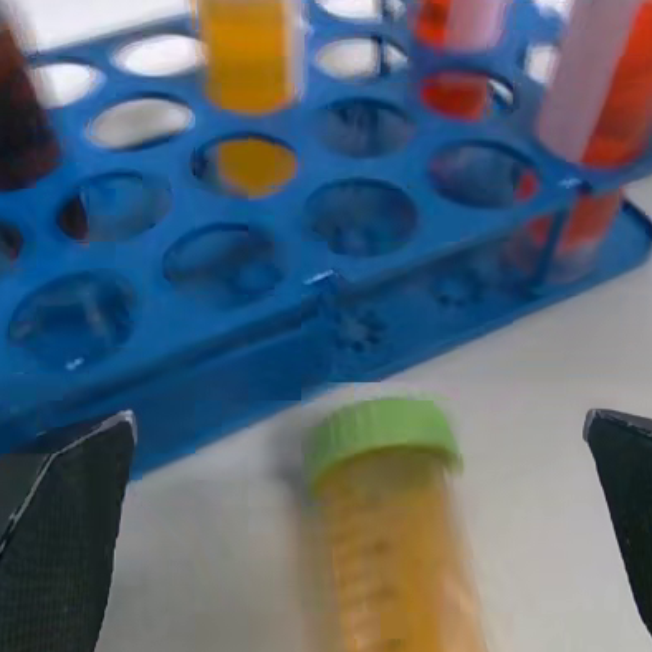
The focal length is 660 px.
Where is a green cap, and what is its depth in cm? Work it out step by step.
Position in the image: (376, 424)
Opposite edges: (310, 445), (449, 427)
Size in the image = √((449 − 310)² + (445 − 427)²) = 140 px
True size ≈ 3.3 cm
Depth = focal length × true size ÷ size in the image = 660 × 3.3 ÷ 140 = 15.6 cm
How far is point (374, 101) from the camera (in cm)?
19.3
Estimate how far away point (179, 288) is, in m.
0.15
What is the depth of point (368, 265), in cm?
15.4
